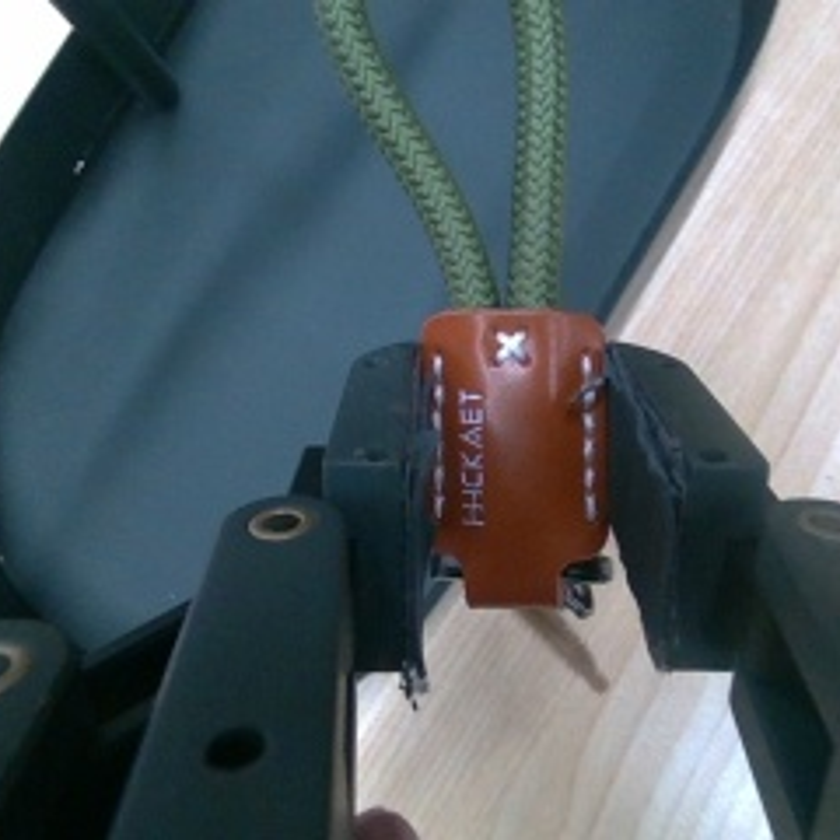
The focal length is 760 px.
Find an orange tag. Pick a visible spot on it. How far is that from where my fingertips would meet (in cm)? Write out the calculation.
Where the fingertips would meet: at (499, 387), depth ~ 10.8 cm
Orange tag: at (509, 358), depth ~ 9.8 cm
Ahead = object depth - fingertip depth = 9.8 - 10.8 = -1.0 cm
Right of the fingertips ~ 0.1 cm
Down from the fingertips ~ -0.3 cm
Total distance = sqrt(ahead**2 + right**2 + down**2) = sqrt((-1.0)**2 + 0.1**2 + (-0.3)**2) = 1.0 cm
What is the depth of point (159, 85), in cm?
21.2
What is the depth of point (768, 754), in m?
0.074
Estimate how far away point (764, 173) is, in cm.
21.6
